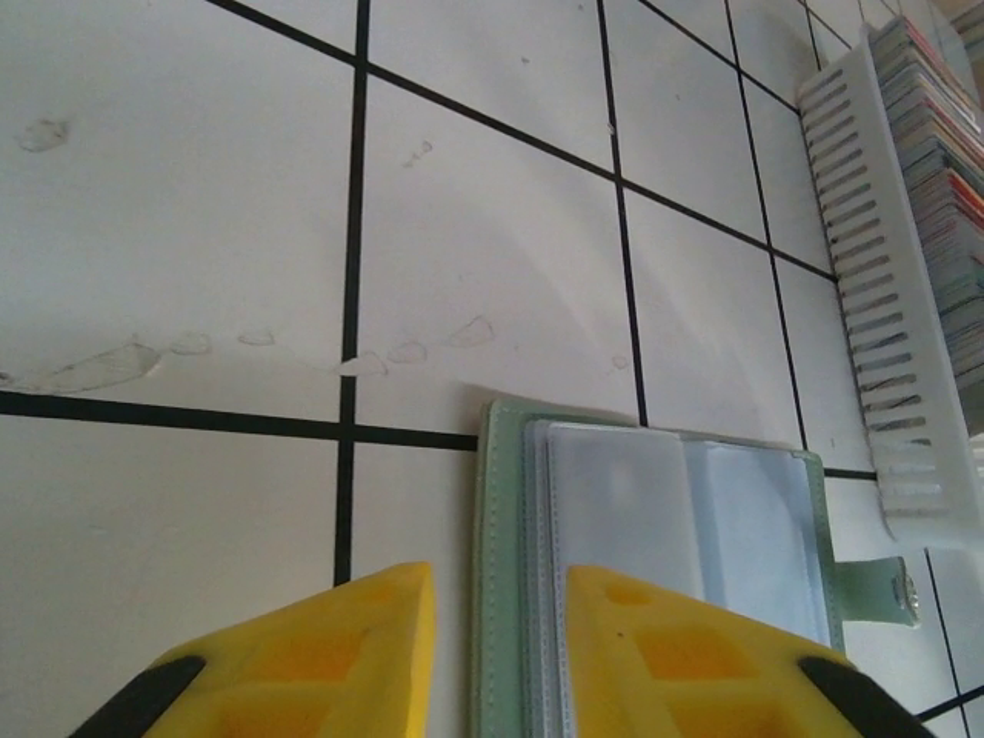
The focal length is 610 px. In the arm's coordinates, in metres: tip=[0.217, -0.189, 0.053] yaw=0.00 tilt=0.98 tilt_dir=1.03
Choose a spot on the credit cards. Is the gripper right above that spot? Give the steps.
Credit cards: at (955, 186)
Spot straight below the gripper: (365, 590)
Error right in the picture ~ 0.246 m
Error up in the picture ~ 0.170 m
Picture right, in the arm's axes = (cos(yaw), sin(yaw)) = (cos(0.00), sin(0.00)) = (1.000, 0.000)
Picture up, in the arm's axes = (-sin(yaw), cos(yaw)) = (0.000, 1.000)
Move = error right * picture right + error up * picture up = 0.246 * (1.000, 0.000) + 0.170 * (0.000, 1.000) = (0.246, 0.170) m
New position = tip + move = (0.217, -0.189) + (0.246, 0.170) = (0.463, -0.019) m
Distance to move = sqrt(0.246**2 + 0.170**2) = 0.299 m
Lined up (within 0.02 m)? 0.299 >= 0.02, so no
